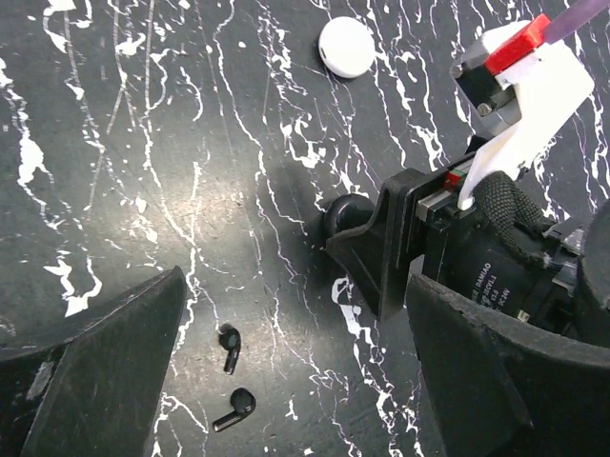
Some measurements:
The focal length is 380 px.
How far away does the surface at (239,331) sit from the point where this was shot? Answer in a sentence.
From the lens, the surface at (239,331) is about 26.8 cm away.
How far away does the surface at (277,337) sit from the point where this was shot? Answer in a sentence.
From the lens, the surface at (277,337) is about 27.9 cm away.
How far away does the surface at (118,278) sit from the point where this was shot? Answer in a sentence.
From the lens, the surface at (118,278) is about 24.0 cm away.
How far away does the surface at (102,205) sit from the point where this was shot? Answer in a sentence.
From the lens, the surface at (102,205) is about 24.0 cm away.
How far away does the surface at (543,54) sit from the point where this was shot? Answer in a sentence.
From the lens, the surface at (543,54) is about 14.3 cm away.
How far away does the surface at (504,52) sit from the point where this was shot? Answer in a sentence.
From the lens, the surface at (504,52) is about 14.3 cm away.
